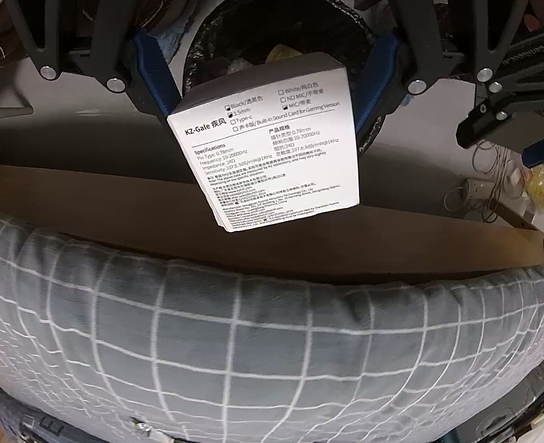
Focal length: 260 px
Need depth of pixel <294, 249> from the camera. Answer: I'd say 0.248 metres.
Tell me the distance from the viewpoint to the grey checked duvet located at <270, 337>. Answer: Maybe 0.152 metres.
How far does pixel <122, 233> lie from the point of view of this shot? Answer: About 0.219 metres.
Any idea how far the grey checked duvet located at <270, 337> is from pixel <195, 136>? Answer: ~0.125 metres
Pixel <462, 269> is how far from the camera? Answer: About 0.250 metres.
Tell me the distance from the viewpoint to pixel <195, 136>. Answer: Approximately 0.091 metres.
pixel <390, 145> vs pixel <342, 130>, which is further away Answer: Pixel <390, 145>, it's more distant.
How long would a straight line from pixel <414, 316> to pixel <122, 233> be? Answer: They're about 0.265 metres apart.
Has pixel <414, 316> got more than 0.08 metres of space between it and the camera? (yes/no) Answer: Yes
